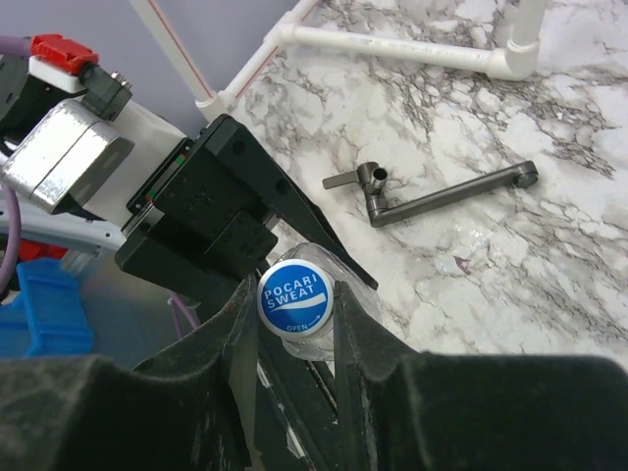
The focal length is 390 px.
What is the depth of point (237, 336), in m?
0.091
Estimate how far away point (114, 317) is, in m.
0.733
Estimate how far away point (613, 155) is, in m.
0.392
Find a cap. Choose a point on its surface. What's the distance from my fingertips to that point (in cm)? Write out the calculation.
Where the fingertips would meet: at (301, 288), depth ≈ 14.9 cm
Cap: at (295, 291), depth ≈ 13.5 cm
Forward = object depth - fingertip depth = 13.5 - 14.9 = -1.4 cm
Right of the fingertips ≈ -0.2 cm
Down from the fingertips ≈ -0.1 cm
Straight-line distance = √(forward² + right² + down²) = √((-1.4)² + (-0.2)² + (-0.1)²) = 1.4 cm
